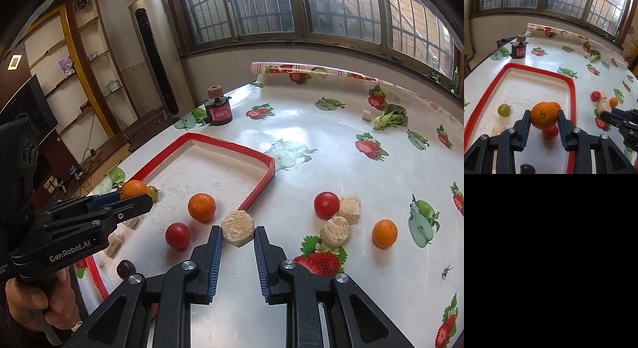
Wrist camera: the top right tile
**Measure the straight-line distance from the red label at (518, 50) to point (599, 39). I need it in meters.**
Taking depth into account, the red label at (518, 50) and point (599, 39) are 1.302 m apart.

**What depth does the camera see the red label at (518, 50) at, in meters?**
The camera sees the red label at (518, 50) at a depth of 0.312 m.

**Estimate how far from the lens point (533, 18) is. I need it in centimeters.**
Seen from the camera, point (533, 18) lies at a depth of 106.0 cm.

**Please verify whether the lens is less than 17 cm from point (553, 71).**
no

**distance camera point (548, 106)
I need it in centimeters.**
The distance from the camera to point (548, 106) is 11.1 cm.

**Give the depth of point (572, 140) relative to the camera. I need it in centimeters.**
From the viewpoint of this photo, point (572, 140) is 7.3 cm away.

